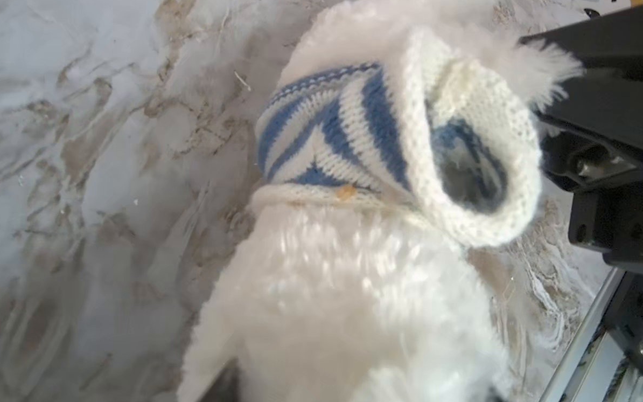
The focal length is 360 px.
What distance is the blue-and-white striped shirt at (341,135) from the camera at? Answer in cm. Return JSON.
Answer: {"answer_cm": 10.7}
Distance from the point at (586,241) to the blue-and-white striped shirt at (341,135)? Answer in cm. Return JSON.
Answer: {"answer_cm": 11.2}
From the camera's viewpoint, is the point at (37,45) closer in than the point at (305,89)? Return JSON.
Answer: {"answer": false}
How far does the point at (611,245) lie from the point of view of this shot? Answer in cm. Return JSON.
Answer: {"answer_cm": 13.7}
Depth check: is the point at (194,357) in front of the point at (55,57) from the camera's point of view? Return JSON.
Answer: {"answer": true}
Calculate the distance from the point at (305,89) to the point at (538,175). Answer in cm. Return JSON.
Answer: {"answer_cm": 8.0}
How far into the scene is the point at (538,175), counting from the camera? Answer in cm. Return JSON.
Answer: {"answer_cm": 9.2}
